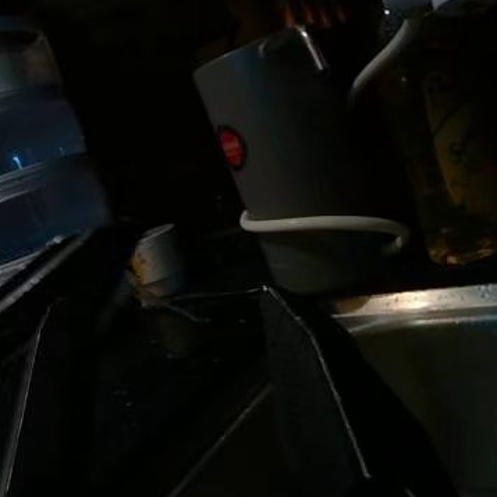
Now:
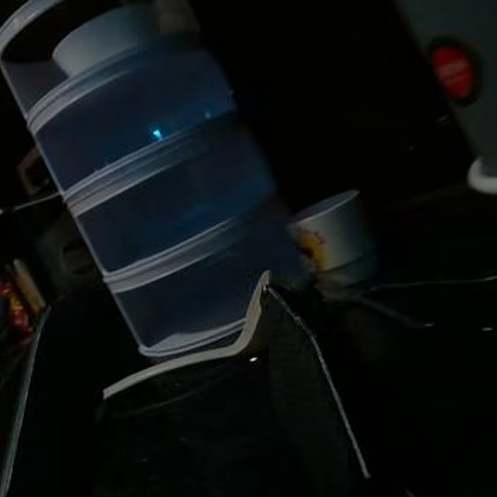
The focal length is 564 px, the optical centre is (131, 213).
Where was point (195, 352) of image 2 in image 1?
hidden
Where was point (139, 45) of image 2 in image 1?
[12, 89]
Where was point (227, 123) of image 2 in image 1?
[77, 161]
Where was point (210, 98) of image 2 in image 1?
[65, 139]
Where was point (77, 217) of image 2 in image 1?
out of view
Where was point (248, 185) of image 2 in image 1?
[89, 213]
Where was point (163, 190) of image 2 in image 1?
[20, 210]
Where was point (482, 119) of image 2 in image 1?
[247, 181]
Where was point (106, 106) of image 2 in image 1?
out of view
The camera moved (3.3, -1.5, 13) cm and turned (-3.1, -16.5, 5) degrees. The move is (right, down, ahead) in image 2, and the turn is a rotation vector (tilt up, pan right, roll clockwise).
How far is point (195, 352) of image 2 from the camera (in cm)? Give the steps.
Same point in image 1: hidden, so can't triangulate
Depth ≈ 56.3 cm
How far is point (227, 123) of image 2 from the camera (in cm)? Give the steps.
Same point in image 1: (77, 161)
Lens distortion: small
With the camera's turn undone = (77, 161) rotated by (3.1, 16.5, -5) degrees = (235, 127)
Parallax in x = 235 − 227 = 8 px, too small to triangulate
Depth ≈ 61.5 cm
